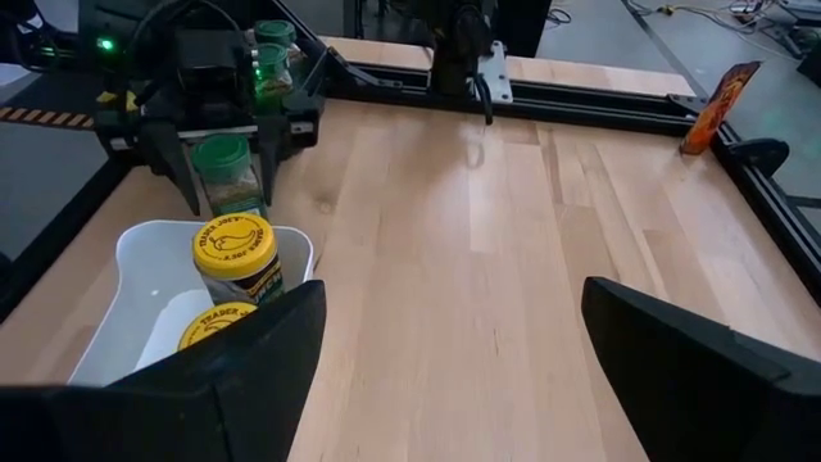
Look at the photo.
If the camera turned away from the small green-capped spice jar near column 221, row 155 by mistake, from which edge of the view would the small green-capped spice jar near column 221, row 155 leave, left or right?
left
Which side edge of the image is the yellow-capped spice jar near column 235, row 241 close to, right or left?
left
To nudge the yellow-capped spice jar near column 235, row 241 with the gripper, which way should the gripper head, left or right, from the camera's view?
left
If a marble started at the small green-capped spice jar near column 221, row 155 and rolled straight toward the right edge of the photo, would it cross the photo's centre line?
yes
